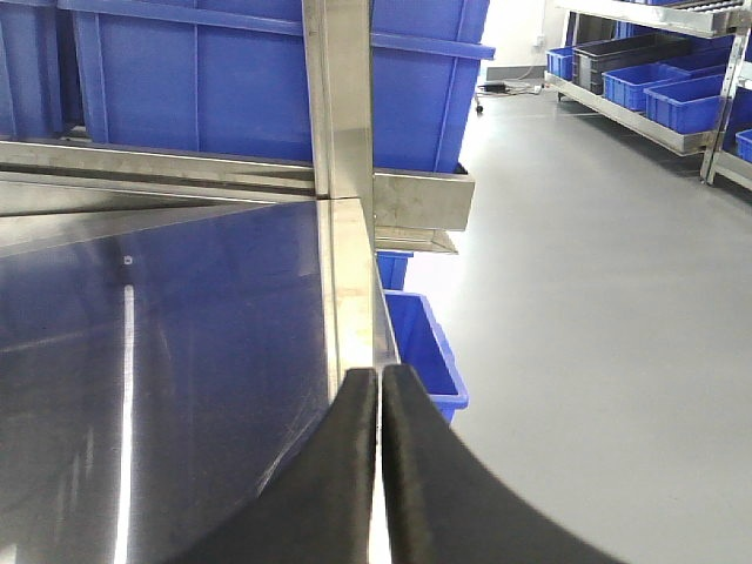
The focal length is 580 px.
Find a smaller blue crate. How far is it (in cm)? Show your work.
Position in the image: (685, 106)
Endpoints: (646, 112), (719, 102)
Size in pixels = √((719 − 646)² + (112 − 102)²) = 74 px
True size ≈ 37.8 cm
Depth = focal length × true size ÷ size in pixels = 580 × 37.8 ÷ 74 = 296.3 cm
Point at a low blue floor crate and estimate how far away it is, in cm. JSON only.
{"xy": [625, 85], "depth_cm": 337.3}
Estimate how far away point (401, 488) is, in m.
0.077
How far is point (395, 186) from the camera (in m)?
0.705
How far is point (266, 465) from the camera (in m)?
0.295
